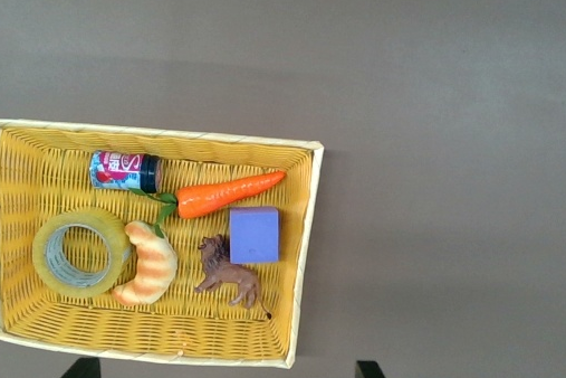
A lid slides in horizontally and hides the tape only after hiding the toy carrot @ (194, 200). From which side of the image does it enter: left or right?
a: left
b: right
b
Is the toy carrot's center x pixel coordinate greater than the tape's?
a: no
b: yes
b
